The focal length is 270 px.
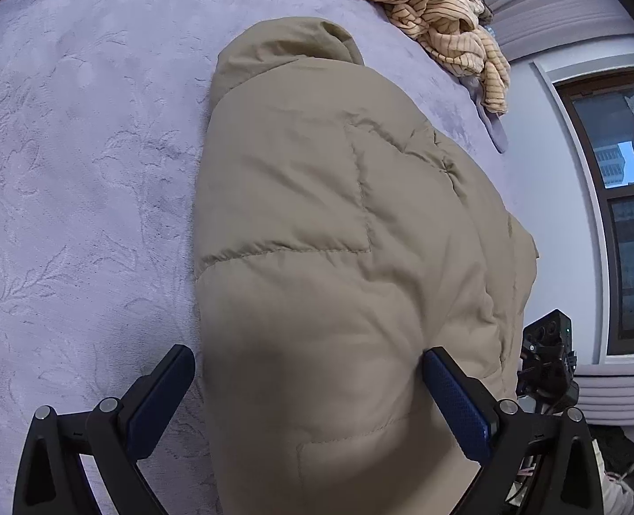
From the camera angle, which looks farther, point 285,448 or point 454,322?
point 454,322

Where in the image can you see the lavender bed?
(61, 187)

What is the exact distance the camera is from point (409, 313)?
10.5 cm

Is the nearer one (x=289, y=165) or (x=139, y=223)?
(x=289, y=165)

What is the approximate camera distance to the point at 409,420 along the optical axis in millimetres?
98

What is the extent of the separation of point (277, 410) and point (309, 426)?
1.3cm

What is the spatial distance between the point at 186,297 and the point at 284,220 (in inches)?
3.36

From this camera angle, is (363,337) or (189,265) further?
(189,265)

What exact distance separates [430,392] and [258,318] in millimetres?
77

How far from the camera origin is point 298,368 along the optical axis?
0.088 metres

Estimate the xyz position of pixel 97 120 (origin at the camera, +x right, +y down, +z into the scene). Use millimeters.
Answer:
(-138, -90, 115)

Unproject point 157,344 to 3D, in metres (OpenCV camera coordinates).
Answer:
(-0.090, 0.048, 0.130)

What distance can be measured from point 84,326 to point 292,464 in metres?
0.128

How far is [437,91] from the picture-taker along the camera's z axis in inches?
16.45

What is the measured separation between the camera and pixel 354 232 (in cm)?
10.2

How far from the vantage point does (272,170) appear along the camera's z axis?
0.349 feet

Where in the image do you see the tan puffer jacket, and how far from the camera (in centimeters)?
[340, 241], 10.0 centimeters

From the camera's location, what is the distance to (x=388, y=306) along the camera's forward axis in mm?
99

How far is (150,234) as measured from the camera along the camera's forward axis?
0.135m
